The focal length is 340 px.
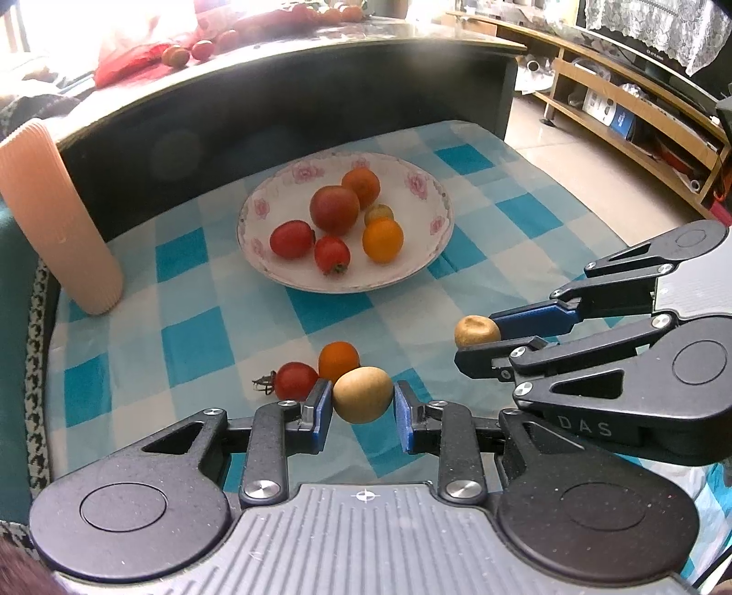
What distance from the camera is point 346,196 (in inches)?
10.50

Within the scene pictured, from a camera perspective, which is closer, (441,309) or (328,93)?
(441,309)

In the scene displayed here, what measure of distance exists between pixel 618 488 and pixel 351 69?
386 mm

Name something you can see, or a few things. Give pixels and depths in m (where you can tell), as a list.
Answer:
- floral plate (293,275)
- longan (363,401): 0.137 m
- stemmed cherry tomato (295,380): 0.197 m
- checked tablecloth (192,339): 0.237 m

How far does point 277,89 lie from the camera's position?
0.281 meters

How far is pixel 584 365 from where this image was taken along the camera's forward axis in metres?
0.100

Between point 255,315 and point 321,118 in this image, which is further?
point 321,118

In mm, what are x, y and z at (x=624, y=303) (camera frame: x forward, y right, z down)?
(120, 116, -2)

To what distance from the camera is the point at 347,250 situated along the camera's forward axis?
0.838 feet

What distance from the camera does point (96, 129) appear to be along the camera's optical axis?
209mm

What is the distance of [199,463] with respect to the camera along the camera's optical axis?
67 millimetres

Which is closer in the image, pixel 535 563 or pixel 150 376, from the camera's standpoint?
pixel 535 563

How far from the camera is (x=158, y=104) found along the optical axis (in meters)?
0.230

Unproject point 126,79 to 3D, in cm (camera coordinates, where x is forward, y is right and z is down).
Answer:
(38.1, -41.4, -39.8)

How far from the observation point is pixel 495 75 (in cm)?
37.2

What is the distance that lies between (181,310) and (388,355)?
171 mm

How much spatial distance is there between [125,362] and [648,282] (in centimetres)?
33.4

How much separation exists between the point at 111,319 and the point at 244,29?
1.422 ft
